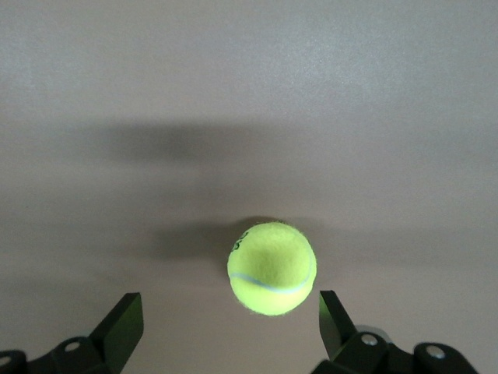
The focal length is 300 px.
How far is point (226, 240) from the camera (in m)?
0.261
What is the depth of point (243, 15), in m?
0.214
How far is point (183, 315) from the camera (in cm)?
28.4
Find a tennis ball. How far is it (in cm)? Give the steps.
Pixel: (271, 267)
Endpoints: (239, 301), (304, 236)
Size in pixels = √((304 - 239)² + (301 - 236)²) = 92 px
Real size ≈ 6.9 cm
Depth = focal length × real size / size in pixels = 300 × 6.9 / 92 = 22.5 cm
